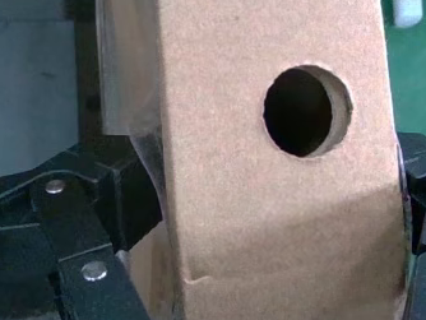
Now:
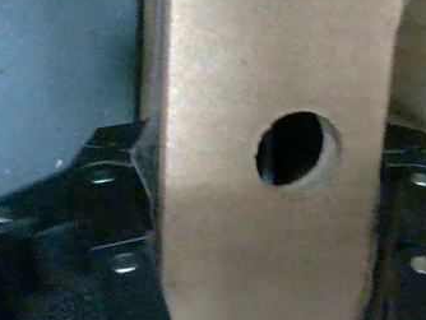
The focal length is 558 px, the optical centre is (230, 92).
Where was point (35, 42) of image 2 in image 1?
[21, 128]
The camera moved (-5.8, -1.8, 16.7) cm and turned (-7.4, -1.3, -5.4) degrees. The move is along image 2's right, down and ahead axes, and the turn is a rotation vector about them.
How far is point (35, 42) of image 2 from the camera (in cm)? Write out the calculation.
Match in image 1: (21, 128)
Lens distortion: small
Corrected for the turn = (21, 128) rotated by (7.4, 1.3, 5.4) degrees = (36, 37)
Shift in y = 37 - 42 = -5 px, too small to triangulate
Estimated depth: about 19.2 cm
